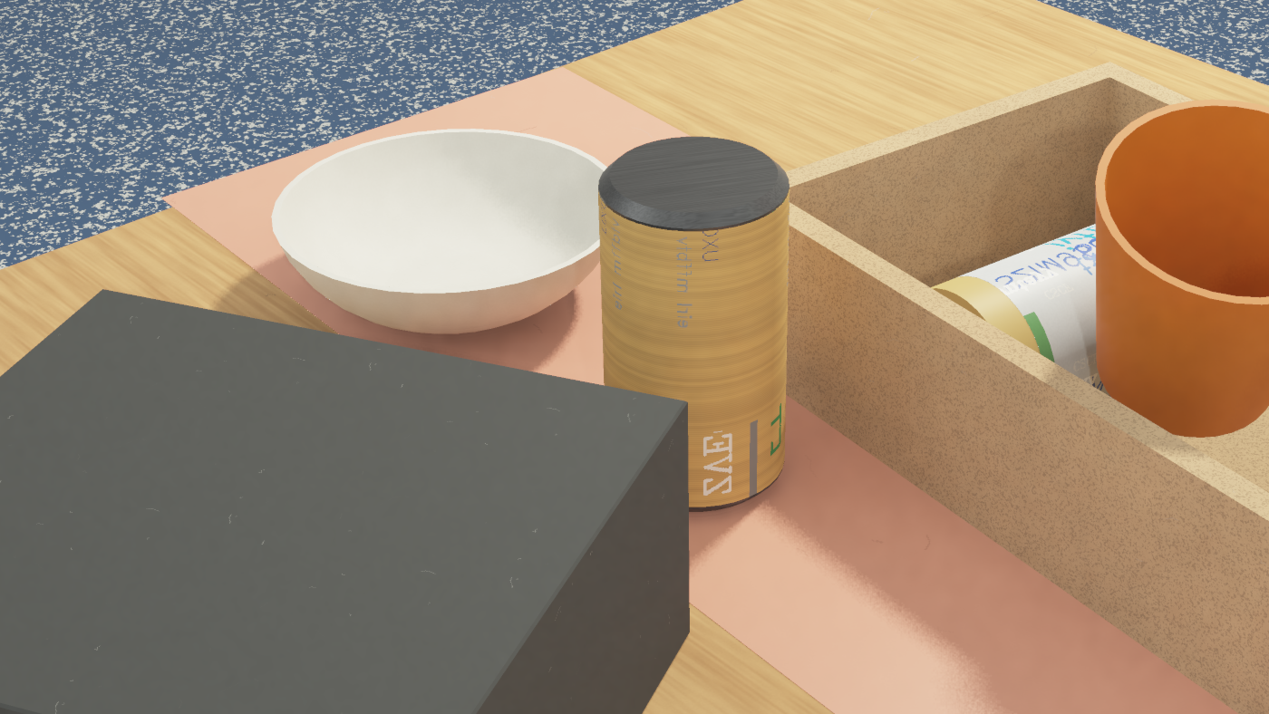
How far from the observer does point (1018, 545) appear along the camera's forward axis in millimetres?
790

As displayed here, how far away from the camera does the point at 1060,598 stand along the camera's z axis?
0.772 metres

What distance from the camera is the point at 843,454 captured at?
2.788 ft

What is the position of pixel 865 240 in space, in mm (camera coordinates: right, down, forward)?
(93, -47, 910)

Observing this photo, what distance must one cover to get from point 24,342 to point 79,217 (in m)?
1.949

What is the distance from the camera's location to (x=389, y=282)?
37.80 inches

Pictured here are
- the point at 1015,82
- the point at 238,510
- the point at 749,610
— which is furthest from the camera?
the point at 1015,82

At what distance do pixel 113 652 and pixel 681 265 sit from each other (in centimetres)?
24.5

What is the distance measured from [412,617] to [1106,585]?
25.7 cm

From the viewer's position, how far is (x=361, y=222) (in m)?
0.981

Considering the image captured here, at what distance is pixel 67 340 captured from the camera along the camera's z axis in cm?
75.0

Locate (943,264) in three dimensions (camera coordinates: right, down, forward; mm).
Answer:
(128, -39, 944)

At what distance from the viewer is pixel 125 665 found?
60.4 cm

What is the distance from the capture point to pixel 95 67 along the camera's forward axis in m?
3.211

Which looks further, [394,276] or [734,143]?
[394,276]

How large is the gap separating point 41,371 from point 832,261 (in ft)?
0.933

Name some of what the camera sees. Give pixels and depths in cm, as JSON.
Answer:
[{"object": "cup", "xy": [1201, 237], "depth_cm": 81.1}]

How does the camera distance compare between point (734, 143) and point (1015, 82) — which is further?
point (1015, 82)
